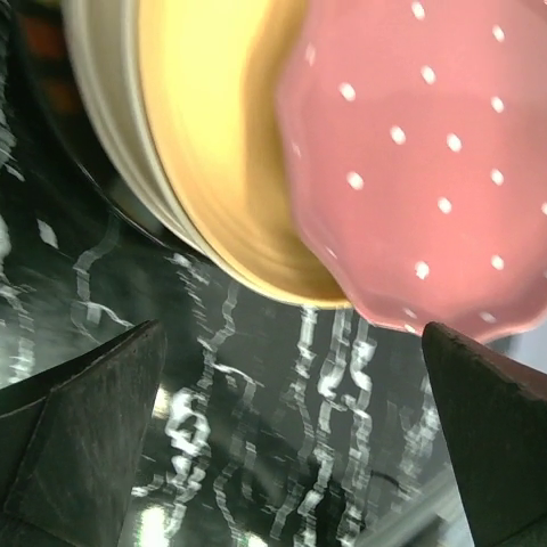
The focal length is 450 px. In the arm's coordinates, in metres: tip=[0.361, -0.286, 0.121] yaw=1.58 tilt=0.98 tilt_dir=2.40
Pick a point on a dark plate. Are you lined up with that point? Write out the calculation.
Dark plate: at (39, 19)
Spot straight below the gripper: (141, 281)
Gap right in the image ≈ -0.045 m
Gap up in the image ≈ 0.104 m
Image right, in the arm's axes = (cos(yaw), sin(yaw)) = (cos(1.58), sin(1.58)) = (-0.009, 1.000)
Image up, in the arm's axes = (-sin(yaw), cos(yaw)) = (-1.000, -0.009)
Move = gap right * image right + gap up * image up = -0.045 * (-0.009, 1.000) + 0.104 * (-1.000, -0.009) = (-0.104, -0.046) m
Goal = tip + move = (0.361, -0.286) + (-0.104, -0.046) = (0.257, -0.332) m
Length of the move = sqrt((-0.104)^2 + (-0.046)^2) = 0.114 m
Lined up (within 0.02 m)? 0.114 >= 0.02, so no
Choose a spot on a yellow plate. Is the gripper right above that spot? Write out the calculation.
Yellow plate: at (211, 54)
Spot straight below the gripper: (141, 281)
Gap right in the image ≈ 0.000 m
Gap up in the image ≈ 0.095 m
Image right, in the arm's axes = (cos(yaw), sin(yaw)) = (cos(1.58), sin(1.58)) = (-0.009, 1.000)
Image up, in the arm's axes = (-sin(yaw), cos(yaw)) = (-1.000, -0.009)
Move = gap right * image right + gap up * image up = 0.000 * (-0.009, 1.000) + 0.095 * (-1.000, -0.009) = (-0.095, -0.001) m
Goal = tip + move = (0.361, -0.286) + (-0.095, -0.001) = (0.266, -0.287) m
Length of the move = sqrt((-0.095)^2 + (-0.001)^2) = 0.095 m
Lined up (within 0.02 m)? 0.095 >= 0.02, so no
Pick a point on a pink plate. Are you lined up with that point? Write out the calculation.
Pink plate: at (456, 130)
Spot straight below the gripper: (141, 281)
Gap right in the image ≈ 0.113 m
Gap up in the image ≈ 0.076 m
Image right, in the arm's axes = (cos(yaw), sin(yaw)) = (cos(1.58), sin(1.58)) = (-0.009, 1.000)
Image up, in the arm's axes = (-sin(yaw), cos(yaw)) = (-1.000, -0.009)
Move = gap right * image right + gap up * image up = 0.113 * (-0.009, 1.000) + 0.076 * (-1.000, -0.009) = (-0.077, 0.112) m
Goal = tip + move = (0.361, -0.286) + (-0.077, 0.112) = (0.284, -0.174) m
Length of the move = sqrt((-0.077)^2 + 0.112^2) = 0.136 m
Lined up (within 0.02 m)? 0.136 >= 0.02, so no
